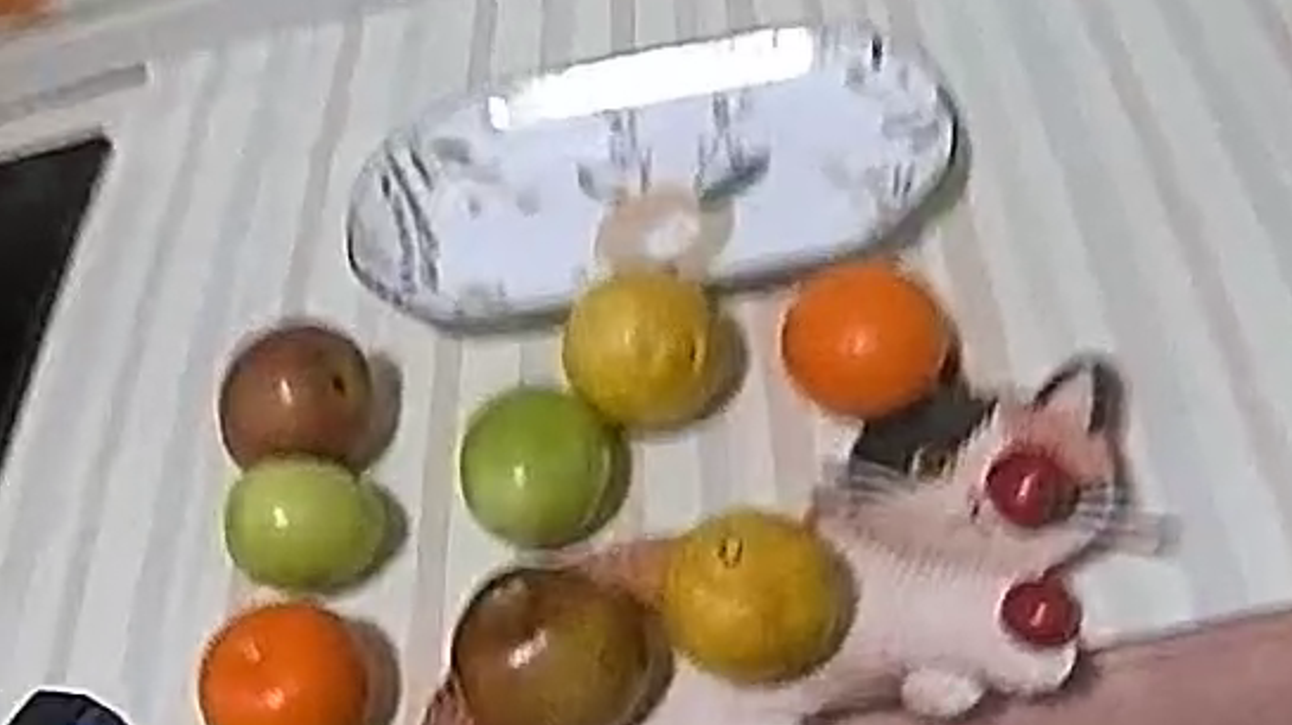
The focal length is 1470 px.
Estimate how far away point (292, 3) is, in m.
0.82
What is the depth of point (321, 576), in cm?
53.2
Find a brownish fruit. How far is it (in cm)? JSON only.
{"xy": [553, 647], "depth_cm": 46.0}
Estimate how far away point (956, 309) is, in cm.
59.8
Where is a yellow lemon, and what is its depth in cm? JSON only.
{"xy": [752, 584], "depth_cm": 46.9}
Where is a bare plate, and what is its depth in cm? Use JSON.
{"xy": [738, 157], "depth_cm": 67.5}
